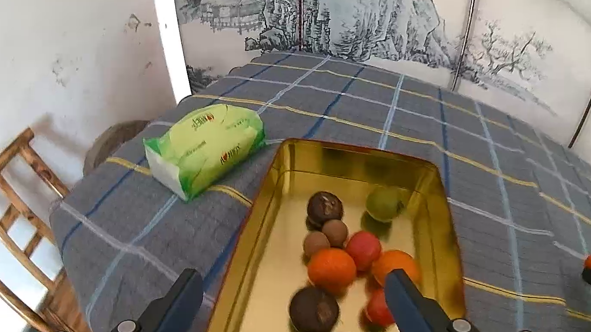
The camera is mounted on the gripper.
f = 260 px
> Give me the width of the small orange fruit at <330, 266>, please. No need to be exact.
The breadth of the small orange fruit at <330, 266> is about 0.04 meters.
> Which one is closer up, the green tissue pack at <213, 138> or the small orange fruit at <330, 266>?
Between the green tissue pack at <213, 138> and the small orange fruit at <330, 266>, the one that comes first in depth is the small orange fruit.
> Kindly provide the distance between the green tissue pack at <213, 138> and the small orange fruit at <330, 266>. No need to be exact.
Between the green tissue pack at <213, 138> and the small orange fruit at <330, 266>, the distance is 0.19 meters.
